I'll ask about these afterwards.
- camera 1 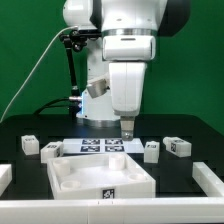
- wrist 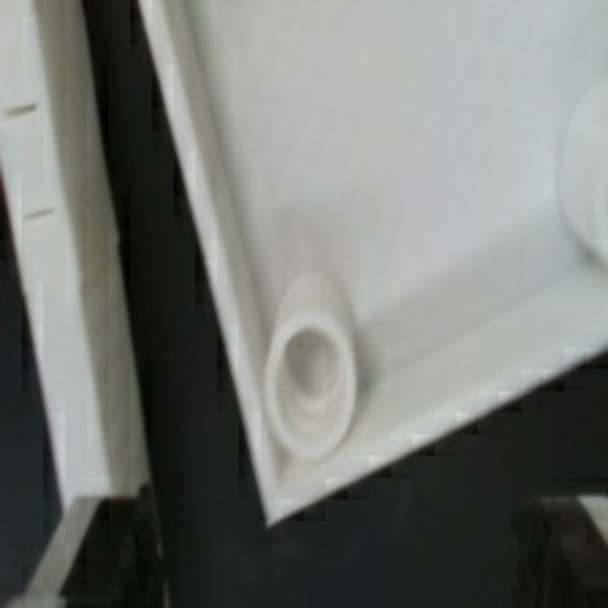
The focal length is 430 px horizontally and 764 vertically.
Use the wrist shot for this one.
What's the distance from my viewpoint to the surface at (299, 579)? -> 200 mm
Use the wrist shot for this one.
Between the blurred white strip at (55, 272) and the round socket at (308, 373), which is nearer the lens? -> the blurred white strip
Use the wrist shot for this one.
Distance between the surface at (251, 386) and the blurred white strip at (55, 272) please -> 72 mm
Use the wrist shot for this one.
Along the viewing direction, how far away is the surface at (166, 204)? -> 172 mm
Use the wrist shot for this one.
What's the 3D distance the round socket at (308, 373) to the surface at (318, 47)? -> 71 mm
